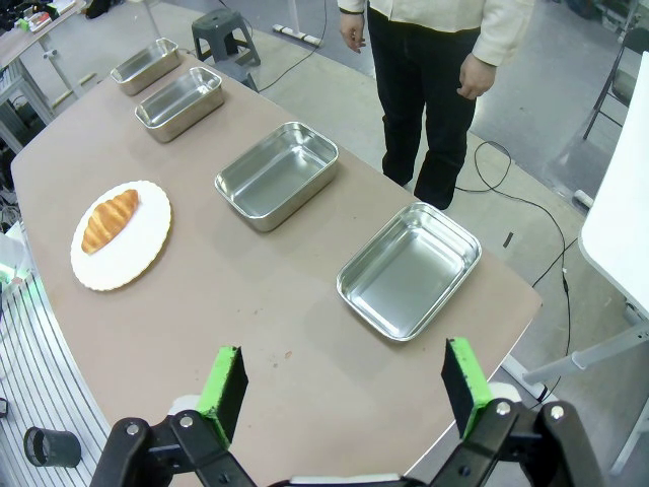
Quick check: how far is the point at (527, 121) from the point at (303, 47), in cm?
160.6 centimeters

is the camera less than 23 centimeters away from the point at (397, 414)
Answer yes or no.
No

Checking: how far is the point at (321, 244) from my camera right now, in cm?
55.9 centimeters

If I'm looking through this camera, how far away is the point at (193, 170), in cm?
65.5 centimeters

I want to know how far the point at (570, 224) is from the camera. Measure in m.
1.509 meters

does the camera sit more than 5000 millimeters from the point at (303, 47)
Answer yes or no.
No

